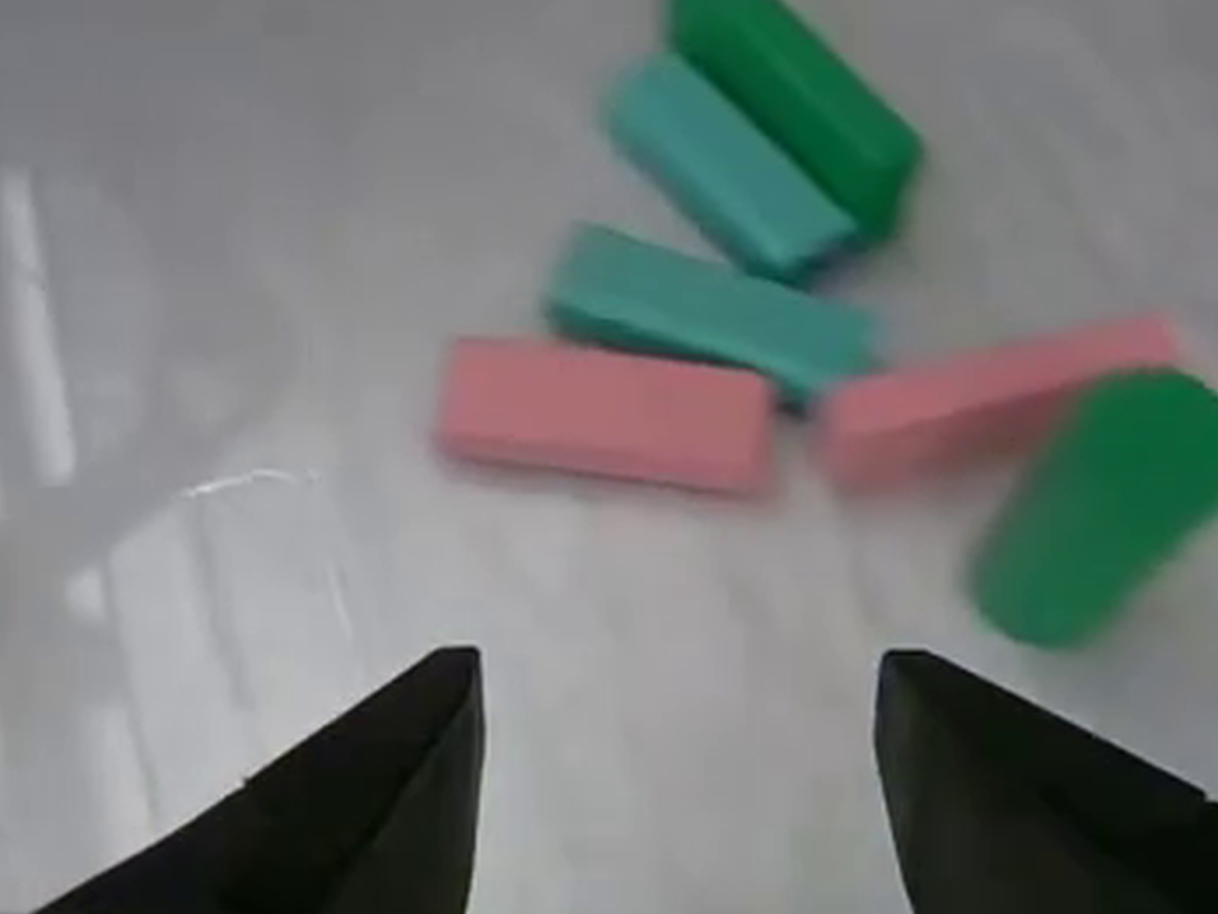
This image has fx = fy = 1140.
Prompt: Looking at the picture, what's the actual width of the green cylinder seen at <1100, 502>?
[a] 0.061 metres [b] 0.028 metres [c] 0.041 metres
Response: [b] 0.028 metres

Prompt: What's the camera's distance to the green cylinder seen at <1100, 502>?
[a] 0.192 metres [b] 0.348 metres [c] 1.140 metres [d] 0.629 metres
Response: [a] 0.192 metres

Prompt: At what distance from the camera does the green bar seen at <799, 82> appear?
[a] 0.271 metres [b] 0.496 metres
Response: [a] 0.271 metres

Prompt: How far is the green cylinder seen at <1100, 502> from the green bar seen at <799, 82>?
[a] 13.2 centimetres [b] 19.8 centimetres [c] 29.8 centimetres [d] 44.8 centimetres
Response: [a] 13.2 centimetres

